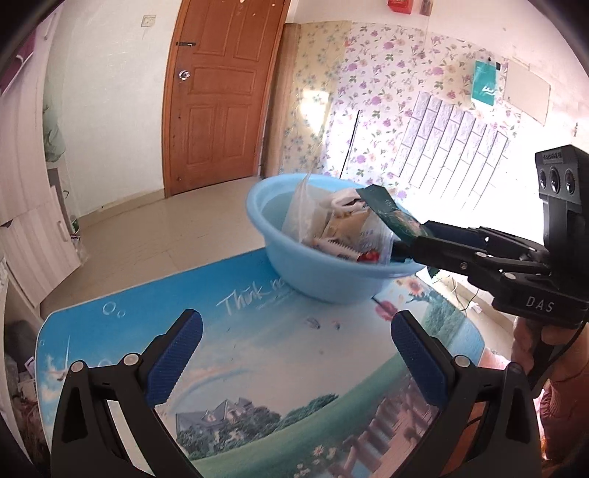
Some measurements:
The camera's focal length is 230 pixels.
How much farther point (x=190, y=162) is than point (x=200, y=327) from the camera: 133 centimetres.
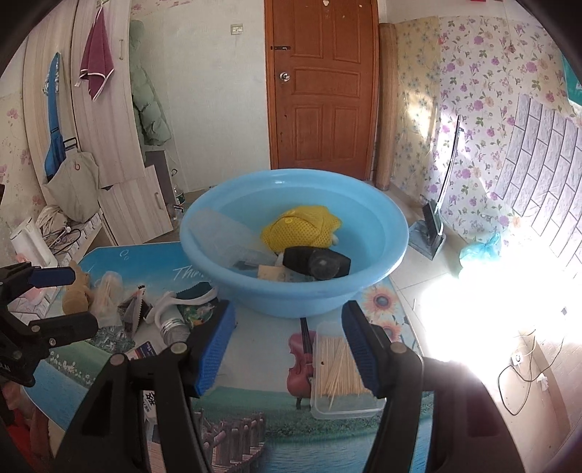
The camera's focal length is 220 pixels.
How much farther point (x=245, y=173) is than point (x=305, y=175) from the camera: 127 centimetres.
